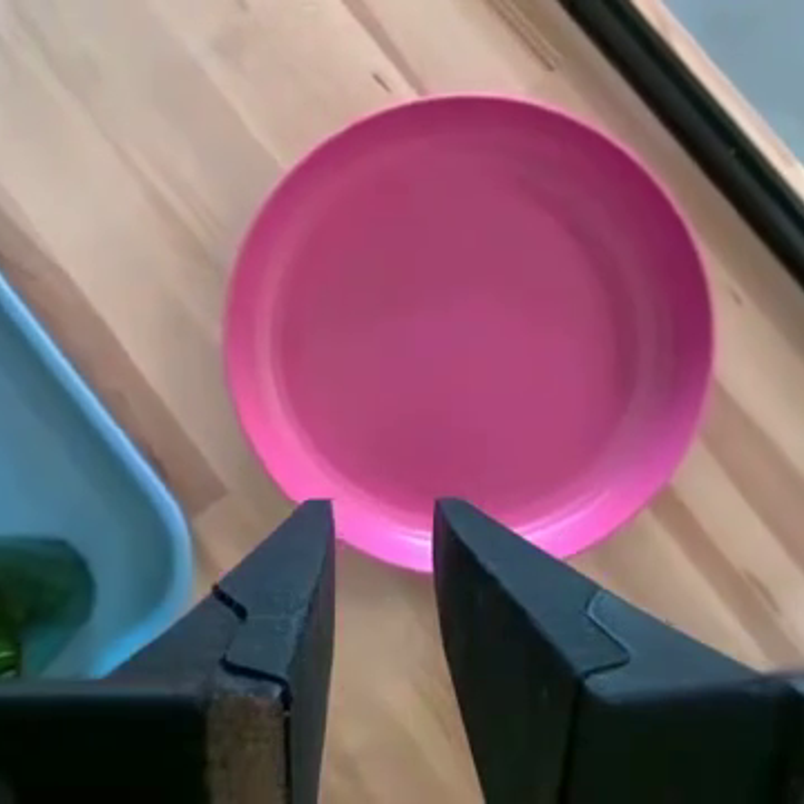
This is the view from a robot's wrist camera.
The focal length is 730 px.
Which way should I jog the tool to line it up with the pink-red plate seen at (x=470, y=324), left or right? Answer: With the gripper as reference, the pink-red plate seen at (x=470, y=324) sits to the right.
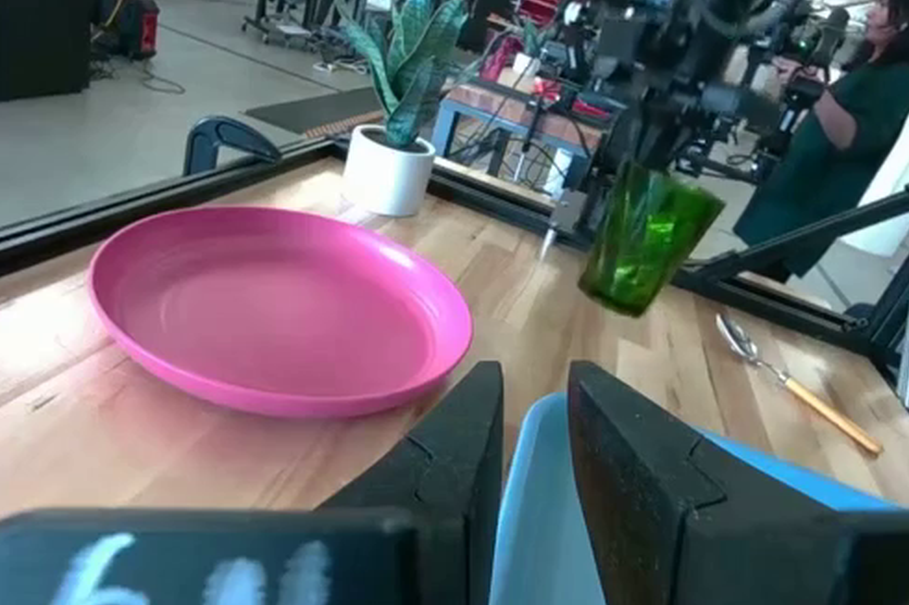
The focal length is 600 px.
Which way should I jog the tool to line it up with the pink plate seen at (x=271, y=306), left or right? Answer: With the gripper as reference, the pink plate seen at (x=271, y=306) sits to the left.
